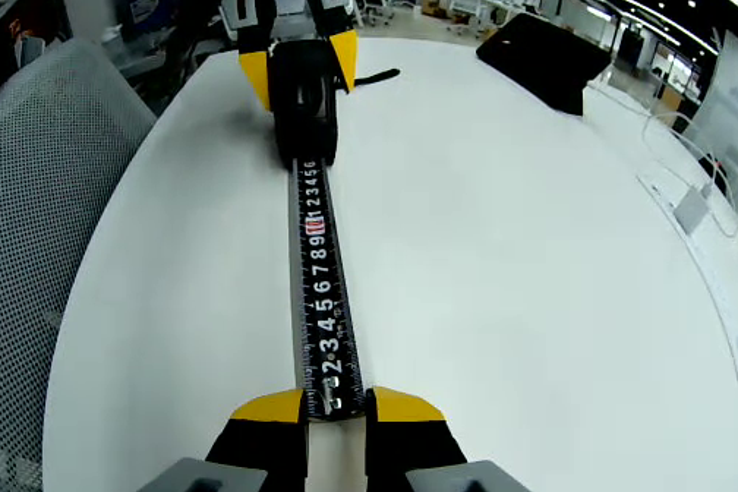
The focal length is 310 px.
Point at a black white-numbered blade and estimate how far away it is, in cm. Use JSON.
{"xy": [333, 385], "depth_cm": 11.6}
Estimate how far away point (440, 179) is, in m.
0.22
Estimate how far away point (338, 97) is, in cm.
30.5
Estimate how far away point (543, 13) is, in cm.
322.0
